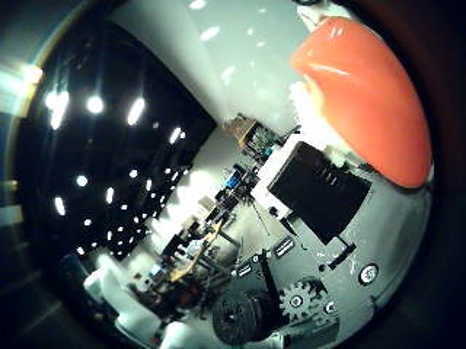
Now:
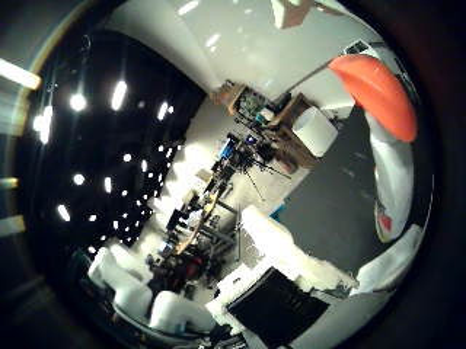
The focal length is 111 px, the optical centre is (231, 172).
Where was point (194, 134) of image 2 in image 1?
[202, 162]
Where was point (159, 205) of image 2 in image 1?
[157, 227]
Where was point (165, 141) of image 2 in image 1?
[173, 165]
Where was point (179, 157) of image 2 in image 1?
[184, 182]
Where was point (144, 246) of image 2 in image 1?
[135, 264]
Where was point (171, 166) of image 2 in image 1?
[174, 189]
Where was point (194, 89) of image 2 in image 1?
[206, 119]
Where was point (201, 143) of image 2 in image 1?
[208, 172]
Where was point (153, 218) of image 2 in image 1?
[148, 239]
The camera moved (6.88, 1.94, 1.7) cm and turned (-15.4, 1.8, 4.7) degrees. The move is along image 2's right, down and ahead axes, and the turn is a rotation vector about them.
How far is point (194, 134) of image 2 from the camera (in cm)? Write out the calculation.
Match in image 1: (202, 162)
Lens distortion: small
With the camera's turn undone = (202, 162) rotated by (15.4, -1.8, -4.7) degrees = (194, 133)
Parallax in y = 133 − 134 = -1 px, too small to triangulate
Depth by eye ≈ 589.4 cm
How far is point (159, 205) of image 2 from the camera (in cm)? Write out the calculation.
Match in image 1: (157, 227)
Lens distortion: too large to triangulate
Depth by eye ≈ 667.4 cm
